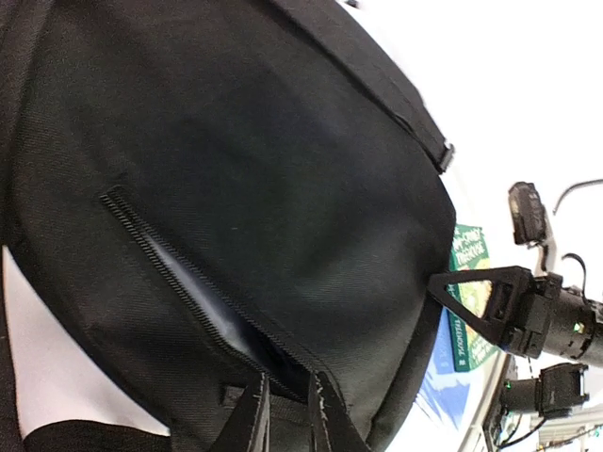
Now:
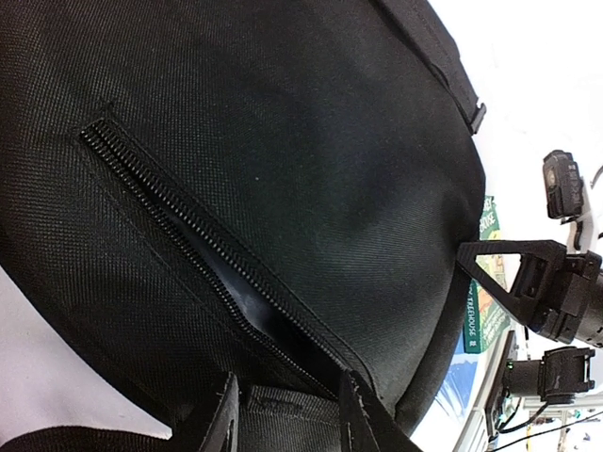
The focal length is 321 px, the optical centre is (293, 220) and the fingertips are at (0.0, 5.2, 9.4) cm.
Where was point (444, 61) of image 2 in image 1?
[408, 111]
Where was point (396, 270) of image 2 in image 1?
[361, 299]
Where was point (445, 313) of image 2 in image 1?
[416, 336]
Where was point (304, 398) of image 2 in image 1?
[276, 399]
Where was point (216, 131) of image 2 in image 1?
[202, 192]
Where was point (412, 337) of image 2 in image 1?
[380, 354]
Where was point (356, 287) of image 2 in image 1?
[322, 312]
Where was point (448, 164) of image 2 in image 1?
[413, 205]
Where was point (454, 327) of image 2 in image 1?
[426, 348]
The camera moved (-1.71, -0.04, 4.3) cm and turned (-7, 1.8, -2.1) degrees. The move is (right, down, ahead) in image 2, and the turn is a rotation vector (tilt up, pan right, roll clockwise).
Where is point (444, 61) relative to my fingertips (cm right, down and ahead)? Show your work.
Same point in image 1: (408, 111)
Lens distortion: too large to triangulate
Estimated depth ~ 21.1 cm
Right of the camera ~ 11.8 cm
Down from the camera ~ -12.4 cm
From the fingertips = (right, down, depth) - fingertips = (11.8, -12.4, 21.1) - (0.0, 5.2, 9.4) = (11.8, -17.6, 11.7) cm
Between the fingers? no
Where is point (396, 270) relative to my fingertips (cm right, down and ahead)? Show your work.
Same point in image 1: (361, 299)
Lens distortion: small
With the camera's turn undone = (361, 299) rotated by (7, -1.8, 2.1) degrees = (347, 260)
Disparity in x = 347 - 396 = -49 px
Pixels from centre = 347 - 293 = 54 px
Depth = (focal length * move right - pixels from centre * move ahead) / disparity = (321 * (-1.71) - 54 * 4.3) / (-49) = (-548.91 - 232.2) / (-49) = -781.11 / (-49) = 15.9 cm
Right of the camera ~ 5.3 cm
Down from the camera ~ 2.6 cm
From the fingertips = (right, down, depth) - fingertips = (5.3, 2.6, 15.9) - (0.0, 5.2, 9.4) = (5.3, -2.6, 6.5) cm
Between the fingers? no
